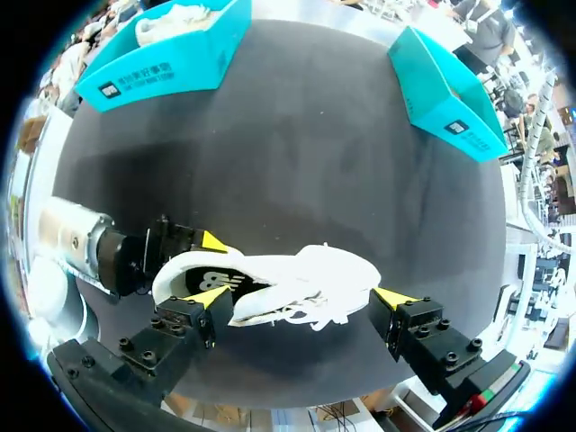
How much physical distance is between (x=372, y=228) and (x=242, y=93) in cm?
33.4

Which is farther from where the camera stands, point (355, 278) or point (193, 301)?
point (355, 278)

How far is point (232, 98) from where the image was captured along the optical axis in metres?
0.27

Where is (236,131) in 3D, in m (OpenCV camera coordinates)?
(-0.105, -0.145, 0.270)

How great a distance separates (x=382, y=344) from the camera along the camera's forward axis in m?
0.30

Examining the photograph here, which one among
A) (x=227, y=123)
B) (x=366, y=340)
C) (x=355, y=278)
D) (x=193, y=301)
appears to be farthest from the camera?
(x=366, y=340)

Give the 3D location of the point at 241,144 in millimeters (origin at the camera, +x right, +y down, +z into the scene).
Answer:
(-93, -121, 271)

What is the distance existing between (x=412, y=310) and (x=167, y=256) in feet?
0.84

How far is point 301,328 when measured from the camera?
0.897ft

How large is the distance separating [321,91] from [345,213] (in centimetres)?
24.1

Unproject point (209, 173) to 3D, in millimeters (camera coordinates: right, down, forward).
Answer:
(-141, -74, 260)

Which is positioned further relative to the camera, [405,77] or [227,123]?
[405,77]

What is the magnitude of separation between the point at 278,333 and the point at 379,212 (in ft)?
0.86

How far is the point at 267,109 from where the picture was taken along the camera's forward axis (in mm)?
281

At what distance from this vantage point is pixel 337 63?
0.32m

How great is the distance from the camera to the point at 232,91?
10.66 inches

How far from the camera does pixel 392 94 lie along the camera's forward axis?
336 mm

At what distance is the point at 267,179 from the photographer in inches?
10.86

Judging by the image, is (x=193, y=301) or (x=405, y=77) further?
(x=405, y=77)

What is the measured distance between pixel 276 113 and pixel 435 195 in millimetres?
364

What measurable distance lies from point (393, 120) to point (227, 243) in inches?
15.77

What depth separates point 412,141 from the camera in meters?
0.33

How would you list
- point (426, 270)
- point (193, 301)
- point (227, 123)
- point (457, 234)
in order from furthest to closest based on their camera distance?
point (457, 234)
point (426, 270)
point (227, 123)
point (193, 301)
